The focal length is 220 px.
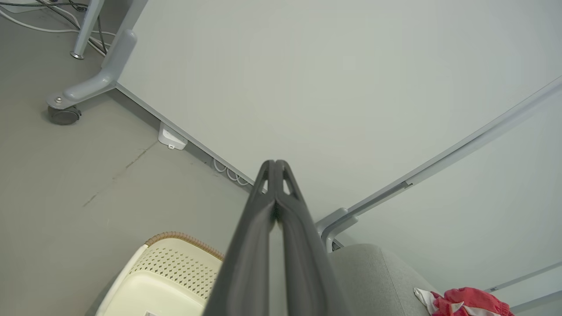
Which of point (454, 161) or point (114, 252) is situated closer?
point (114, 252)

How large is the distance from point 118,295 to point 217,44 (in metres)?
0.618

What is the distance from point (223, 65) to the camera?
0.616 metres

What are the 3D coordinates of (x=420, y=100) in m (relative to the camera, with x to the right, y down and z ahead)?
(0.429, -0.153, 0.648)

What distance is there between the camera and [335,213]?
0.920 metres

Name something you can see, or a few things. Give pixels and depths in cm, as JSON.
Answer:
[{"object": "basket", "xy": [167, 272], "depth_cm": 46.5}]

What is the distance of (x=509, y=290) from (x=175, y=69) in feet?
6.675

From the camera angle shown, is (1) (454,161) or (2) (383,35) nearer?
(2) (383,35)

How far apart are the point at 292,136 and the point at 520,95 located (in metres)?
0.717

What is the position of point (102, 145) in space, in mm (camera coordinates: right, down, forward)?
(-483, -12, 578)

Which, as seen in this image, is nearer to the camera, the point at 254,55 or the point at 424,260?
the point at 254,55

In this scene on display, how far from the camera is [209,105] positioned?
2.239 ft

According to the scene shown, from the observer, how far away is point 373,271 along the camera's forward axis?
587 millimetres

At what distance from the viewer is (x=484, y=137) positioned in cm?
70.5

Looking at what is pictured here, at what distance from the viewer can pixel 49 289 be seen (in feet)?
1.126

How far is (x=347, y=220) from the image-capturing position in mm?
952

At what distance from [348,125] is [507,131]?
54.2 cm

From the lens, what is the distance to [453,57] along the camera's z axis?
579mm
